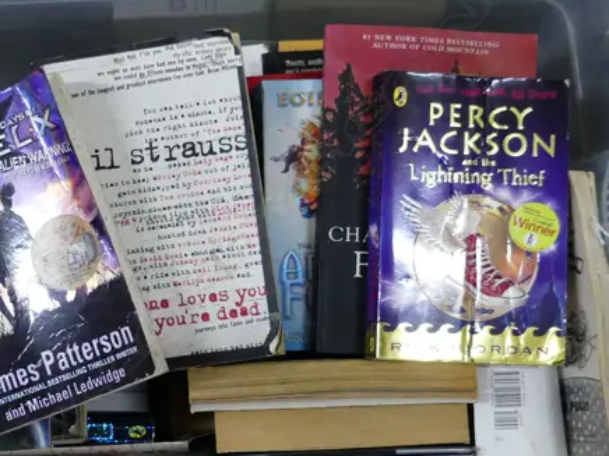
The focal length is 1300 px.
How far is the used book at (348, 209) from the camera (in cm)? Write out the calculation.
Endpoints: (374, 24), (360, 355)
Physical size: about 23.7 cm
Size in the image = sqrt((374 - 360)^2 + (355 - 24)^2) = 331 px
Distance = focal length * physical size / size in the image = 1300 * 23.7 / 331 = 93.1 cm
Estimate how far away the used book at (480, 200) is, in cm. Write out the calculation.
Endpoints: (466, 76), (466, 362)
Physical size: about 20.1 cm
Size in the image = 362 - 76 = 286 px
Distance = focal length * physical size / size in the image = 1300 * 20.1 / 286 = 91.4 cm
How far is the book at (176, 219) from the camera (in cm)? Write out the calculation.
Endpoints: (142, 46), (204, 363)
Physical size: about 22.8 cm
Size in the image = sqrt((204 - 142)^2 + (363 - 46)^2) = 323 px
Distance = focal length * physical size / size in the image = 1300 * 22.8 / 323 = 91.8 cm
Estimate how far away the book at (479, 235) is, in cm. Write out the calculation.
Endpoints: (466, 77), (468, 363)
Physical size: about 20.1 cm
Size in the image = sqrt((468 - 466)^2 + (363 - 77)^2) = 286 px
Distance = focal length * physical size / size in the image = 1300 * 20.1 / 286 = 91.4 cm
